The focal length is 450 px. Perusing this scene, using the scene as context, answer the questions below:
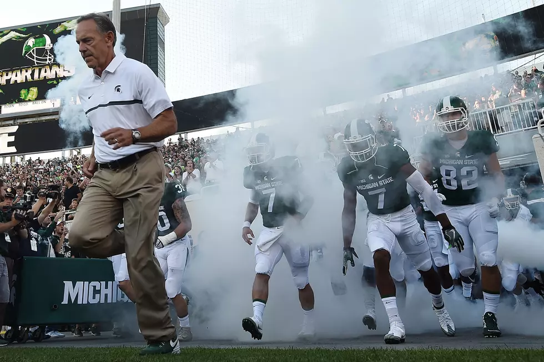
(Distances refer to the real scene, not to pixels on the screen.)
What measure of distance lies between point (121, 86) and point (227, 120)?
14.1ft

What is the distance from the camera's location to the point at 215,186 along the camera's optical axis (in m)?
5.41

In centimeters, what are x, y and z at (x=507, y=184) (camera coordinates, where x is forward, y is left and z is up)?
(654, -339, -5)

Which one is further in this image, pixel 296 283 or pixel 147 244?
pixel 296 283

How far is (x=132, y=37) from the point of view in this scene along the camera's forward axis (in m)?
18.5

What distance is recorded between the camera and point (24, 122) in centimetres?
2150

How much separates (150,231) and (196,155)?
31.1 feet

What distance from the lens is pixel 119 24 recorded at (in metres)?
9.84

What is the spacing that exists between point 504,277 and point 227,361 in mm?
3238

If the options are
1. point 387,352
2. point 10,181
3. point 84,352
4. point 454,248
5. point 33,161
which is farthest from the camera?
point 33,161

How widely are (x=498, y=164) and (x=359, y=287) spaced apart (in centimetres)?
163

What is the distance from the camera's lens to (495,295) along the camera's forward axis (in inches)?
133

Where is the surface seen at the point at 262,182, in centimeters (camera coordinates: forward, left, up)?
(428, 9, -1)

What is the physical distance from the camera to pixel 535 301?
4727 millimetres

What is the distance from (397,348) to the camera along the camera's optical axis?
250 cm

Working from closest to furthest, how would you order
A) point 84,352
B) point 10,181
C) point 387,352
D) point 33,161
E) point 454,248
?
point 387,352 < point 84,352 < point 454,248 < point 10,181 < point 33,161

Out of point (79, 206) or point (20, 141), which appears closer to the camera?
point (79, 206)

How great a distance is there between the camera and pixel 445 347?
2.57 meters

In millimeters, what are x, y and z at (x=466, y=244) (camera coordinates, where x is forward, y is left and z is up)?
(3867, -1658, -537)

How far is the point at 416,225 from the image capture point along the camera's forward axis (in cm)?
353

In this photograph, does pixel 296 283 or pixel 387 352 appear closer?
pixel 387 352

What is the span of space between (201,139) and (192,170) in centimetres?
740

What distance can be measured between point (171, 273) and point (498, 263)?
317 cm
